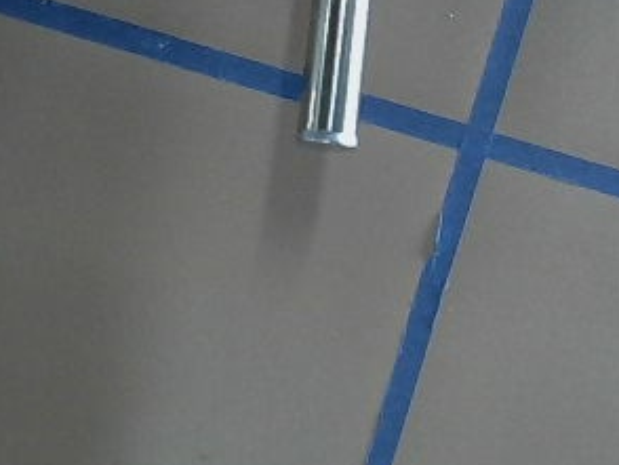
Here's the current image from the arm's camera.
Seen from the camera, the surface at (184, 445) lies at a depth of 355mm.
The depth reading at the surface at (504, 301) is 358mm.
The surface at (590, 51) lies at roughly 351mm from the camera.
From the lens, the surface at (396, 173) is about 351mm away.
